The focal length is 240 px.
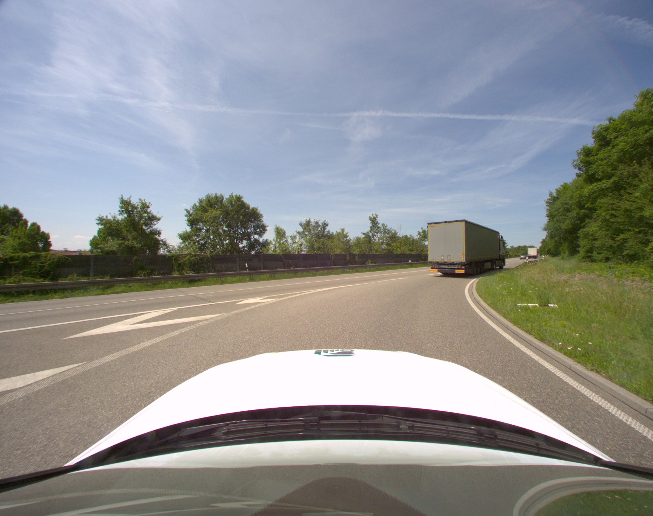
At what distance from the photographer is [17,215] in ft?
95.0

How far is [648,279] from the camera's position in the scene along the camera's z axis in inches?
436

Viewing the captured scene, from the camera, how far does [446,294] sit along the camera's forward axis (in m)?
9.96

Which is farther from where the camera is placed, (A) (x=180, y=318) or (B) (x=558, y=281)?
(B) (x=558, y=281)

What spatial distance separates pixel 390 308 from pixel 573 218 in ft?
120

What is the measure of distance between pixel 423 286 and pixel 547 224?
112 ft

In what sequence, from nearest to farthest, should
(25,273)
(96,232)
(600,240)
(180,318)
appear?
(180,318) < (25,273) < (600,240) < (96,232)

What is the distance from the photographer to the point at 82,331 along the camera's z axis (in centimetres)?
541

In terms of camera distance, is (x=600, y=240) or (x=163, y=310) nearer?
(x=163, y=310)

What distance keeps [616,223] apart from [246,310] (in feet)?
80.1

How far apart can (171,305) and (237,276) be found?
896cm

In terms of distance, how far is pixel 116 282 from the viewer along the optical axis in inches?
510

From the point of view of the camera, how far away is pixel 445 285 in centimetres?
1281

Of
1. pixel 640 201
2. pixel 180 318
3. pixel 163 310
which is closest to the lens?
pixel 180 318

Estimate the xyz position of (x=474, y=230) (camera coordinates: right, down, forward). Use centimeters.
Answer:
(1053, -190, 1799)

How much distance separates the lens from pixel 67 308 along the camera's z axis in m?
8.70

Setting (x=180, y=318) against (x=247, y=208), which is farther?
(x=247, y=208)

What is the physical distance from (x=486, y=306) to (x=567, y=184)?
4696 cm

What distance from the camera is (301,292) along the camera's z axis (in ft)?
35.8

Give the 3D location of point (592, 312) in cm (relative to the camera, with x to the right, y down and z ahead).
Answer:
(652, 138, 609)

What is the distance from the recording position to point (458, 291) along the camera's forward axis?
1086cm

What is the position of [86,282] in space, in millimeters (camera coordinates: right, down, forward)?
(-12180, 1293, 12170)

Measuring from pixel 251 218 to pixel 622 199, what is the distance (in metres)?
33.0
